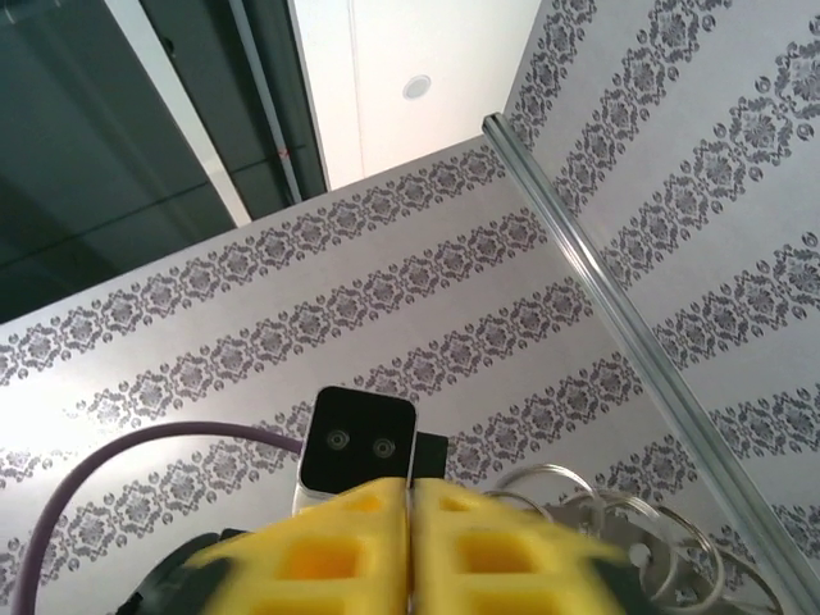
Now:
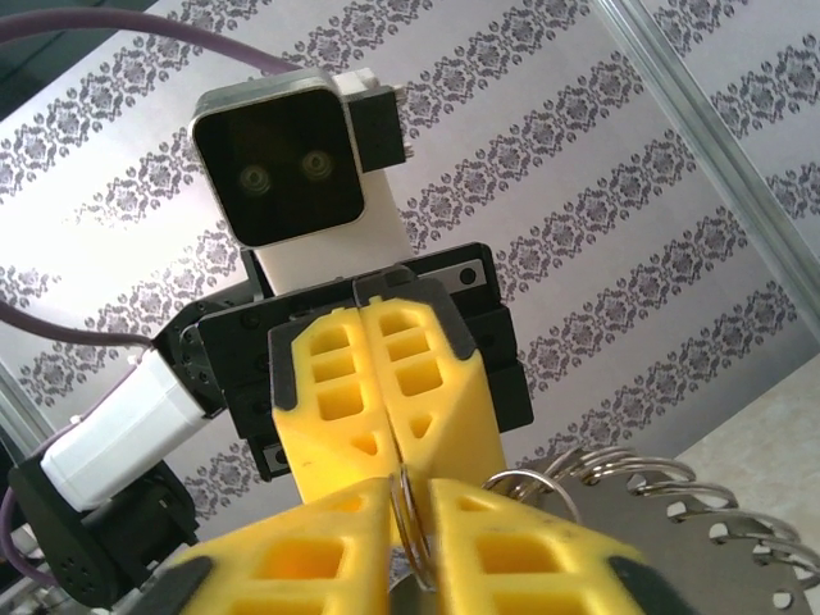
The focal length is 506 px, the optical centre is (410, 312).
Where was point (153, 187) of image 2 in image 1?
[139, 405]
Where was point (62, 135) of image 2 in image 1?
[70, 339]
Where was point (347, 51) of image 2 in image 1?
[364, 311]
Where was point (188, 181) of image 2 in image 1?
[178, 405]
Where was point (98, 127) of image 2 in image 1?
[107, 338]
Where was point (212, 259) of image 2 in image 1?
[175, 493]
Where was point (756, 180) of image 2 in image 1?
[762, 504]
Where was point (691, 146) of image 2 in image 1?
[691, 455]
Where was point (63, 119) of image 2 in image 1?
[78, 326]
